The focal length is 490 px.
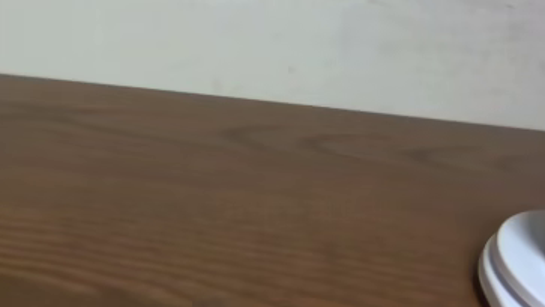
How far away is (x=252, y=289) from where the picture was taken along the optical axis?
0.32 m

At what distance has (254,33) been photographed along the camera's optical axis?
560 millimetres

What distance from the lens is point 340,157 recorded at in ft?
1.65

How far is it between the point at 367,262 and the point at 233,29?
1.024 feet

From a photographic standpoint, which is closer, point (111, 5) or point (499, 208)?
point (499, 208)

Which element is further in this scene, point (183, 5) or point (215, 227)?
point (183, 5)

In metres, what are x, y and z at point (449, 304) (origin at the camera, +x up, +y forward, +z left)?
(-0.103, 0.339, -0.120)

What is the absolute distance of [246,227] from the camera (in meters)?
0.38

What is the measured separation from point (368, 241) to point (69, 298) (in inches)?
8.90

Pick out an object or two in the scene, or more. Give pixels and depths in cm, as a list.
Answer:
- white wall (261, 3): 54.6 cm

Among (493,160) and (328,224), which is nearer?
(328,224)

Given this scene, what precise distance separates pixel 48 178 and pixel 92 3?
0.23m

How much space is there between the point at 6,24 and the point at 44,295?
383mm

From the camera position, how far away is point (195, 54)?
1.866ft

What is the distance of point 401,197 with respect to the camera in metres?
0.45

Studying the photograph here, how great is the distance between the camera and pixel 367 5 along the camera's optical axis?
1.805 ft

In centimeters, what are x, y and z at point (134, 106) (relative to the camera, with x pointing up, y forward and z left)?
(5.4, 55.2, 16.0)

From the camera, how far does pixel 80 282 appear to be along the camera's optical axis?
0.31 m
